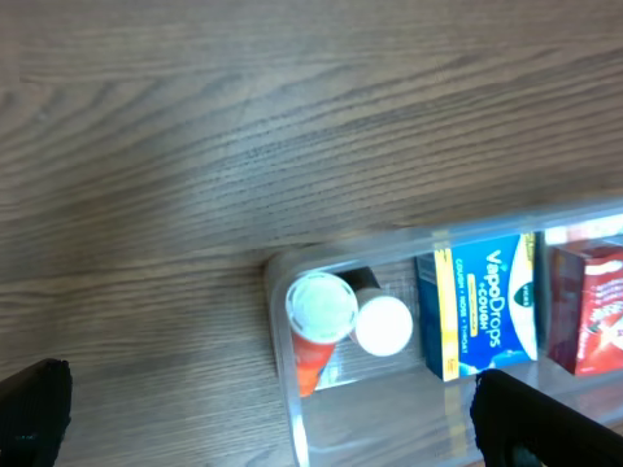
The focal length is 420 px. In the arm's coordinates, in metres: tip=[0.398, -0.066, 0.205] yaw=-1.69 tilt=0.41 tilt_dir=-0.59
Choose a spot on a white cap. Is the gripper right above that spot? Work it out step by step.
White cap: at (322, 304)
Where the gripper would land: (212, 253)
Offset right in the image ≈ 0.044 m
Offset up in the image ≈ -0.009 m
Image right, in the arm's axes = (cos(yaw), sin(yaw)) = (cos(-1.69), sin(-1.69)) = (-0.119, -0.993)
Image up, in the arm's axes = (-sin(yaw), cos(yaw)) = (0.993, -0.119)
Move = offset right × image right + offset up × image up = 0.044 × (-0.119, -0.993) + (-0.009) × (0.993, -0.119) = (-0.014, -0.043) m
New position = tip + move = (0.398, -0.066) + (-0.014, -0.043) = (0.384, -0.109) m
Distance to move = √((-0.014)² + (-0.043)²) = 0.045 m
Lined up (within 0.02 m)? 0.045 ≥ 0.02, so no
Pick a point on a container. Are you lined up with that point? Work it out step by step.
Container: at (382, 417)
Where the gripper would land: (212, 253)
Offset right in the image ≈ 0.119 m
Offset up in the image ≈ -0.116 m
Image right, in the arm's axes = (cos(yaw), sin(yaw)) = (cos(-1.69), sin(-1.69)) = (-0.119, -0.993)
Image up, in the arm's axes = (-sin(yaw), cos(yaw)) = (0.993, -0.119)
Move = offset right × image right + offset up × image up = 0.119 × (-0.119, -0.993) + (-0.116) × (0.993, -0.119) = (-0.129, -0.104) m
New position = tip + move = (0.398, -0.066) + (-0.129, -0.104) = (0.269, -0.170) m
Distance to move = √((-0.129)² + (-0.104)²) = 0.166 m
Lined up (within 0.02 m)? 0.166 ≥ 0.02, so no
